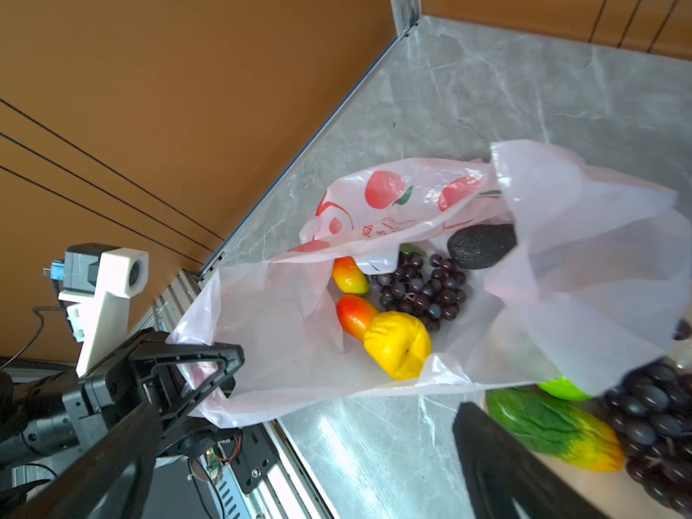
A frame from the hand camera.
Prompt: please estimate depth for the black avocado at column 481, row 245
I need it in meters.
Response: 0.381 meters or so.

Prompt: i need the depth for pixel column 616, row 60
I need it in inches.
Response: Roughly 18.0 inches from the viewpoint.

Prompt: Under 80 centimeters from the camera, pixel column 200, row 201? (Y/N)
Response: Y

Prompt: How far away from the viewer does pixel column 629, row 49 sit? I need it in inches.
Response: Estimated at 18.9 inches.

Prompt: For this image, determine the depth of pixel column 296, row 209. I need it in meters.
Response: I'd say 0.563 meters.

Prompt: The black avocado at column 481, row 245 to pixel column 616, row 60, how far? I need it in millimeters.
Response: Approximately 337 millimeters.

